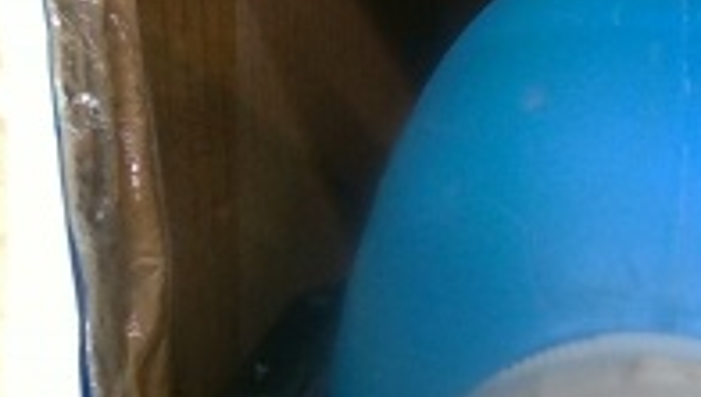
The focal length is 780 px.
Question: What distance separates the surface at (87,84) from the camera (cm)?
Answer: 7

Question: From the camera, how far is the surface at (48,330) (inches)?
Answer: 11

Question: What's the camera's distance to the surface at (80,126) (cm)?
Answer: 7

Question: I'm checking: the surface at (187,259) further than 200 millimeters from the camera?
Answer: No.

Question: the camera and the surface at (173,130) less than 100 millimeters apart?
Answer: Yes.

